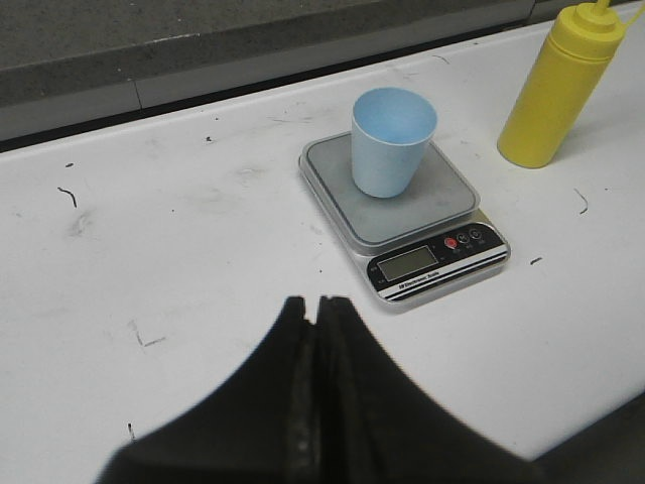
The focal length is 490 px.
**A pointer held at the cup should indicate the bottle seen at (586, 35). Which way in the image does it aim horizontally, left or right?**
right

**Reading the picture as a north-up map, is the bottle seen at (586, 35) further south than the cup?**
no

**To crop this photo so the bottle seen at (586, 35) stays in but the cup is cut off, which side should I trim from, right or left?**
left

